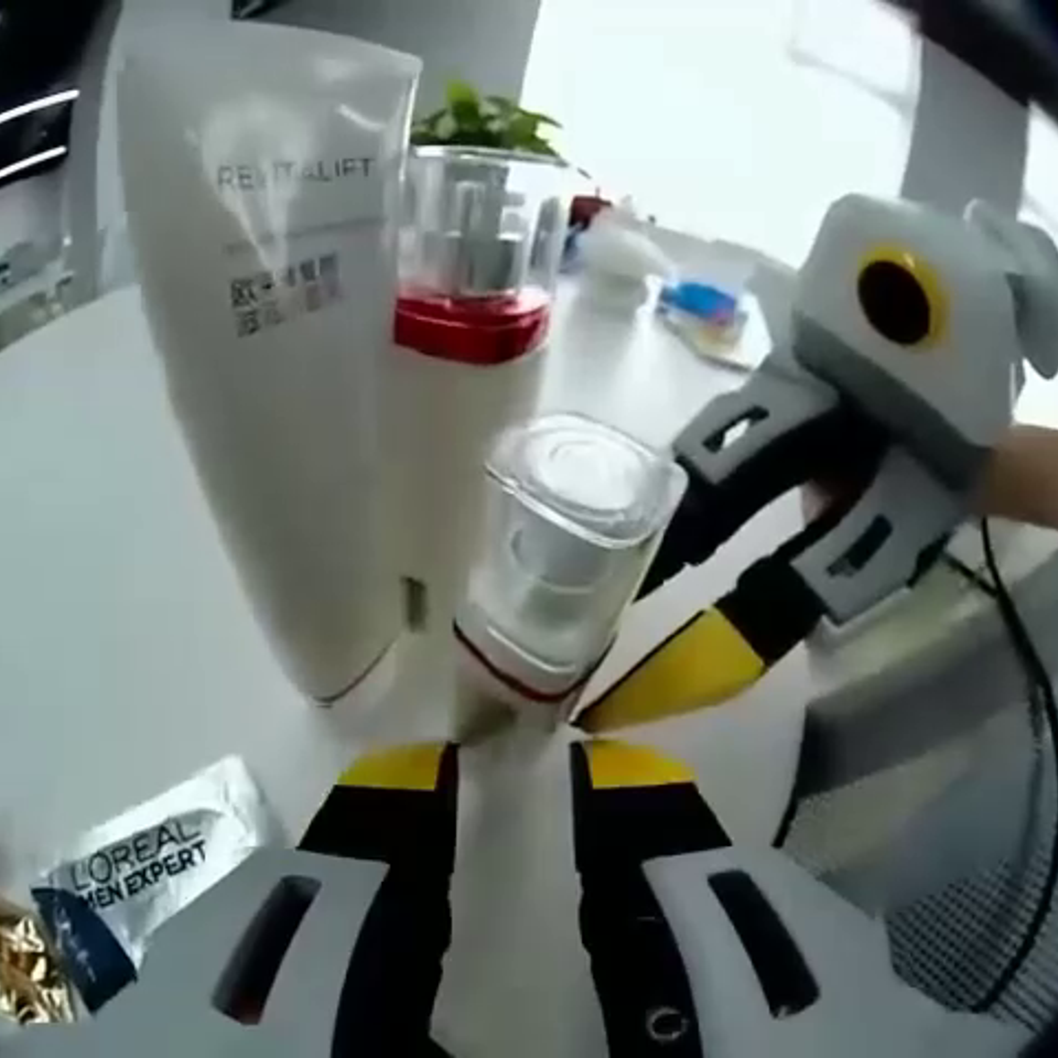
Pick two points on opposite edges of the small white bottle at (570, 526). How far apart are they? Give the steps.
Real span ~ 6.0 cm
Edge pixels: (535, 702), (592, 421)
Span in the image = sqrt((592 - 535)**2 + (702 - 421)**2) = 287 px
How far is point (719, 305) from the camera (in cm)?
58.8
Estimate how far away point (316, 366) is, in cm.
6.9
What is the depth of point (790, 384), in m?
0.122
